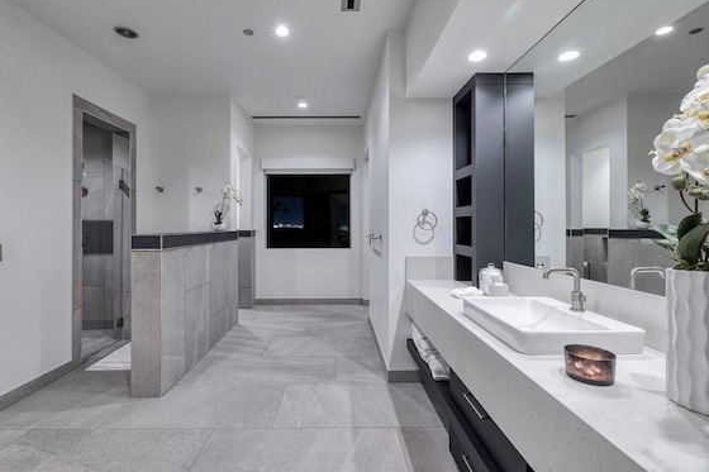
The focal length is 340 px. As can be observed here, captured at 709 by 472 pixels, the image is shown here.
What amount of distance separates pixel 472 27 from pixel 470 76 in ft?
2.07

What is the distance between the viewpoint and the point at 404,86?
2.67 m

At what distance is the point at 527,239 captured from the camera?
2.14 m

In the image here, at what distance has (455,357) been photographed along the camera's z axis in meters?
1.56

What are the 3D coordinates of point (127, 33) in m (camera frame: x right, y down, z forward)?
(-1.88, -1.67, 2.62)

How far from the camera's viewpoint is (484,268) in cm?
223

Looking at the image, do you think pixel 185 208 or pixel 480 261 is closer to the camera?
pixel 480 261

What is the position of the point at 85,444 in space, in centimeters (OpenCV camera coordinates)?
(-149, 115, 181)

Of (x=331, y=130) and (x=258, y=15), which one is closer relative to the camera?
(x=258, y=15)

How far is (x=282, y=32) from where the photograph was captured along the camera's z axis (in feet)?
8.60

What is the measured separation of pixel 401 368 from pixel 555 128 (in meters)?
1.96

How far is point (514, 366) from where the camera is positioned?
104cm

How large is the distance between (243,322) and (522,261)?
3383 mm

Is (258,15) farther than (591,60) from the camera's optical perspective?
Yes

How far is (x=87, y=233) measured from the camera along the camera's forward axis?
11.5ft

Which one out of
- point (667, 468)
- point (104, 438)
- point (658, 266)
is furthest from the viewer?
point (104, 438)

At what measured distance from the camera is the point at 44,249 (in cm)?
249

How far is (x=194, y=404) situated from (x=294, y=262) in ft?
10.1

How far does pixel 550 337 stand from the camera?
43.5 inches

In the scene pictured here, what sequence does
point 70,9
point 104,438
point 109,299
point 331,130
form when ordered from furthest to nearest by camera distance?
point 331,130 > point 109,299 > point 70,9 > point 104,438

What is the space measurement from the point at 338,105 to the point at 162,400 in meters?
3.66

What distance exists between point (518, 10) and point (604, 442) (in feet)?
5.71

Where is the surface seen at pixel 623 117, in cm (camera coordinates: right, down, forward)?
(103, -46, 136)
